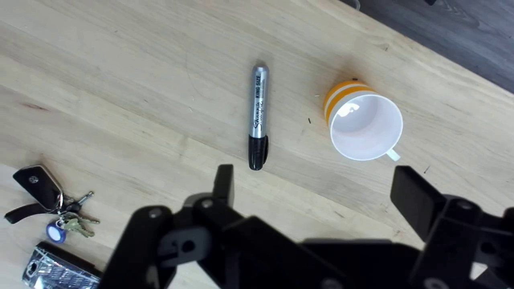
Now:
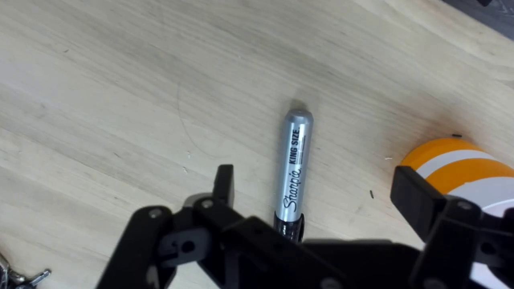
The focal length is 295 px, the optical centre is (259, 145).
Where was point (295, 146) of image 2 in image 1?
[259, 86]
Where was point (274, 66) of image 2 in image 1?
[245, 38]
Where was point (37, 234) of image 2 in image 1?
[85, 163]
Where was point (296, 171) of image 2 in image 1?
[260, 102]
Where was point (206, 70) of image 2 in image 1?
[204, 42]
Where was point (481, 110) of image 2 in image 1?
[366, 63]
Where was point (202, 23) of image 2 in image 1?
[201, 13]
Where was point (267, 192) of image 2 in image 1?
[244, 122]
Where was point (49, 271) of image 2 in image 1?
[92, 193]
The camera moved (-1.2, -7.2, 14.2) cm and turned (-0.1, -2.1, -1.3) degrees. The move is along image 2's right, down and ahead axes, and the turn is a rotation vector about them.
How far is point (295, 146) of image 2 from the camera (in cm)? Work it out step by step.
In image 1: (259, 86)
Lens distortion: small
With the camera's turn undone = (259, 86) rotated by (0.1, 2.1, 1.3) degrees = (271, 86)
Shift in y = 86 − 146 = -60 px
Pixels from centre = 86 − 145 = -59 px
Depth = (focal length × move down − pixels from centre × move ahead) / shift = (295 × (-7.2) − (-59) × 14.2) / (-60) = (-2124 − (-837.8)) / (-60) = -1286.2 / (-60) = 21.4 cm
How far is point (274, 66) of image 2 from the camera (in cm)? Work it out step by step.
In image 1: (245, 38)
Lens distortion: small
With the camera's turn undone = (245, 38) rotated by (0.1, 2.1, 1.3) degrees = (258, 37)
Shift in y = 37 − 66 = -29 px
Pixels from centre = 37 − 145 = -108 px
Depth = (focal length × move down − pixels from centre × move ahead) / shift = (295 × (-7.2) − (-108) × 14.2) / (-29) = (-2124 − (-1533.6)) / (-29) = -590.4 / (-29) = 20.4 cm
